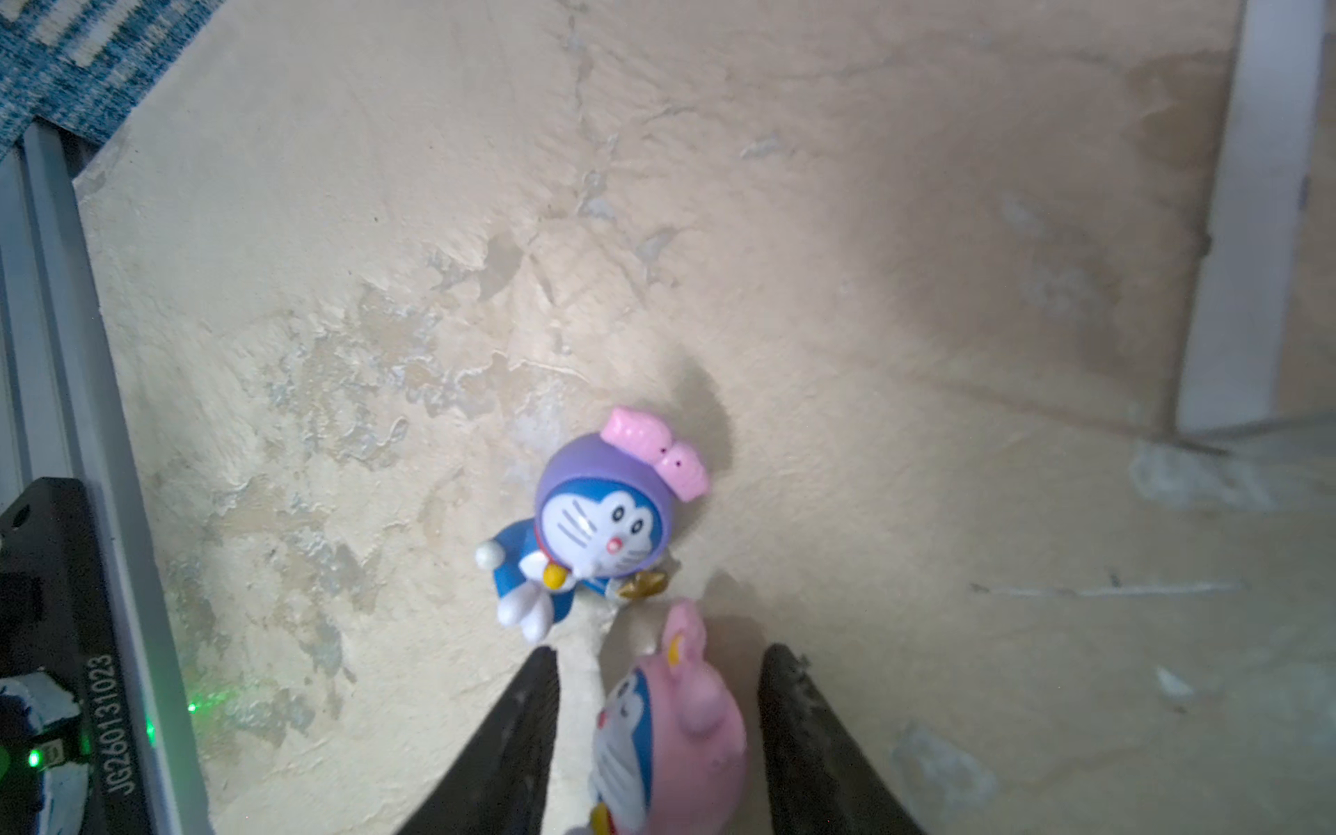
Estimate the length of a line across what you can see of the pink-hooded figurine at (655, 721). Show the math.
Real size ≈ 2.6 cm
Edges: (602, 710), (746, 742)
Size in pixels = √((746 − 602)² + (742 − 710)²) = 148 px
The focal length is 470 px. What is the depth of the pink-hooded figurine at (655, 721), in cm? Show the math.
Distance = focal length × real size / size in pixels = 470 × 2.6 / 148 = 8.3 cm
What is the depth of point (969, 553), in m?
0.092
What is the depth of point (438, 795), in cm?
6.1
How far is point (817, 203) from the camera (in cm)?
11.4
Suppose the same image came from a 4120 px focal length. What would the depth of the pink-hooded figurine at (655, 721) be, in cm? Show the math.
Distance = focal length × real size / size in pixels = 4120 × 2.6 / 148 = 72.4 cm
